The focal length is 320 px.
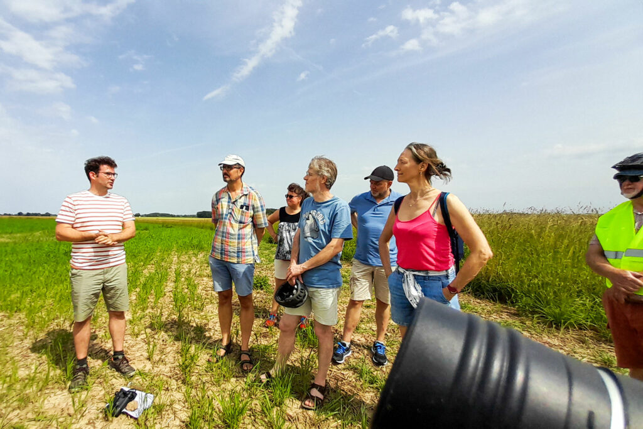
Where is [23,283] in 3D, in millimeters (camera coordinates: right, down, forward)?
(-5354, 1241, 5668)

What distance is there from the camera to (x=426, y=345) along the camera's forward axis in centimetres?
61

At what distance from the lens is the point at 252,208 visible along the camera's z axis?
353 cm

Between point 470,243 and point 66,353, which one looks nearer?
point 470,243

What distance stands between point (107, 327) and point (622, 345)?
555 centimetres

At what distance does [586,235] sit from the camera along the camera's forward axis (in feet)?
20.5

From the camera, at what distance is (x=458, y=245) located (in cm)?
227

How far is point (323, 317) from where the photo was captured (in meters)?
2.86

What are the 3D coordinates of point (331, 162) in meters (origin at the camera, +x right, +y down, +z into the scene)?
(0.10, -0.49, 2.99)

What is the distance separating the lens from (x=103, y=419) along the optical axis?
8.24 ft

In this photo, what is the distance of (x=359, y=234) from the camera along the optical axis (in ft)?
12.8

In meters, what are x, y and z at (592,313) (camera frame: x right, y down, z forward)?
(3.79, 1.38, 4.41)

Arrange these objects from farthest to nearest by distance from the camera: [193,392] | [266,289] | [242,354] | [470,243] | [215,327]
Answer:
[266,289], [215,327], [242,354], [193,392], [470,243]

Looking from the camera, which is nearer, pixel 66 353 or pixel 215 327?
pixel 66 353

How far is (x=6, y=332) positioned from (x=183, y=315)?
2.10 m

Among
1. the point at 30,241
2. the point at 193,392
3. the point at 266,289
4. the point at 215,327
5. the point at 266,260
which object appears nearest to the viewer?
the point at 193,392

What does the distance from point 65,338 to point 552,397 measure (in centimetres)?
481

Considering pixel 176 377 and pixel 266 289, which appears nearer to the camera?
pixel 176 377

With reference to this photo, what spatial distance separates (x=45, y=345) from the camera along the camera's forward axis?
370 cm

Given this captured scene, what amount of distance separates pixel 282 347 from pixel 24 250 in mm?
12656

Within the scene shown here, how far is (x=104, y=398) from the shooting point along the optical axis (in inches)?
109

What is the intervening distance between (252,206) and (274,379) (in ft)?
5.76

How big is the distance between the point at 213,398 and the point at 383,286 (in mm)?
2071
